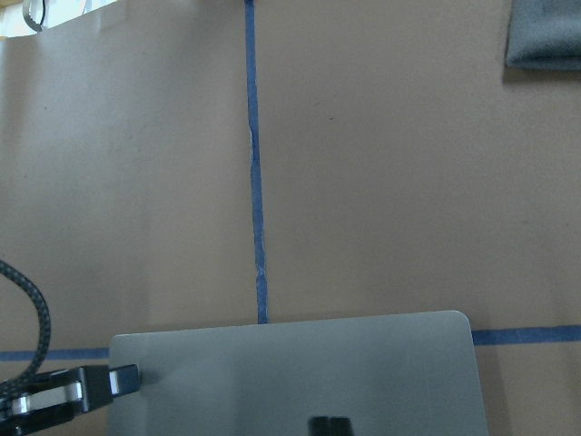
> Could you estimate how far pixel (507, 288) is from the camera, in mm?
288 mm.
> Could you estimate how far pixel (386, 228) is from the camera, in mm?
327 mm.
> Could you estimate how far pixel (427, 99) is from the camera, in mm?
338 mm.
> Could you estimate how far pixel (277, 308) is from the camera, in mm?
345 mm.
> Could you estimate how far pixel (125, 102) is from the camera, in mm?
463 mm.
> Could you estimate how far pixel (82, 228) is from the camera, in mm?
444 mm.
